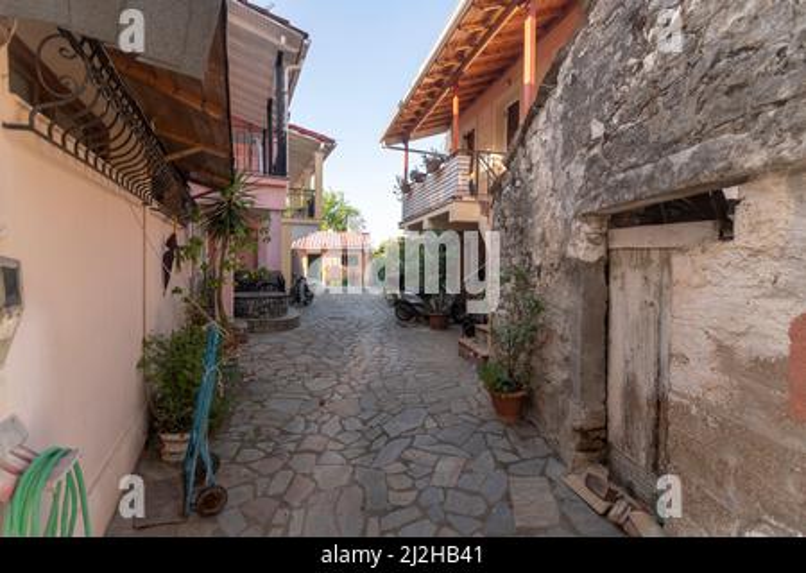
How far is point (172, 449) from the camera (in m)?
3.689
